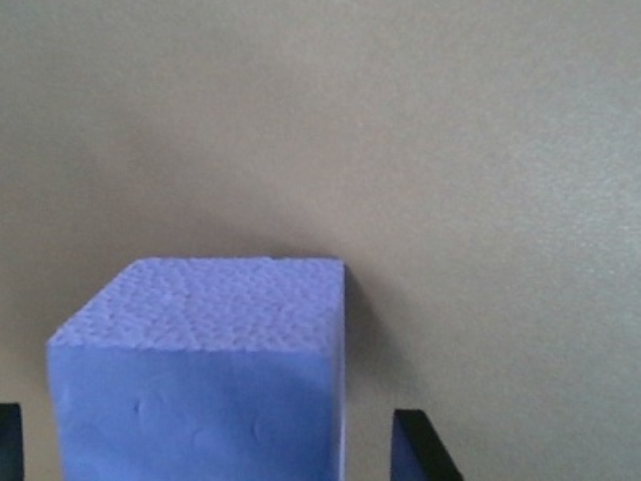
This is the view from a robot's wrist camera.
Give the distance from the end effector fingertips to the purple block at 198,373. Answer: 5.9 cm
